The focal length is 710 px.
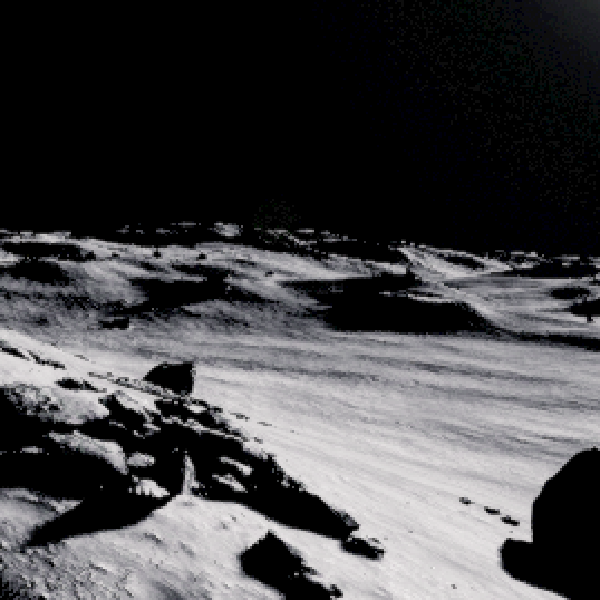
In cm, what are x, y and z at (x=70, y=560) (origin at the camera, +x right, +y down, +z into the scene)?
(-223, 259, 651)

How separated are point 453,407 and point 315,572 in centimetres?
6072

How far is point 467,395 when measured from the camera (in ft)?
247

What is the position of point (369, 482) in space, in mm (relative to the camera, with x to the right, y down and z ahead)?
(1455, 4447, 17427)

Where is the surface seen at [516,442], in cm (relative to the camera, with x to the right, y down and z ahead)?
(1400, 1024, 5315)

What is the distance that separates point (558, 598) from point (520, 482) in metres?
29.4

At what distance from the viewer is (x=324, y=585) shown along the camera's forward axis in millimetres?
7735

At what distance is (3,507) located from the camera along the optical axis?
285 inches

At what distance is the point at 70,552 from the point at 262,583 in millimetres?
2121

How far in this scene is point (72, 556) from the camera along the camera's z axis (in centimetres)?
661

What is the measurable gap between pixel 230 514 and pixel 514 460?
40.2 meters

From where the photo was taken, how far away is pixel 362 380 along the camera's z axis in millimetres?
78818

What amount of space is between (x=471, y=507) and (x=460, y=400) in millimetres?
51007

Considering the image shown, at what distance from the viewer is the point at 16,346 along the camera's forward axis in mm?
19591

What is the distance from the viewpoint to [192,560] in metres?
7.48

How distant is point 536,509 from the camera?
53.9 feet

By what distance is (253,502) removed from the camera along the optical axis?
34.0ft
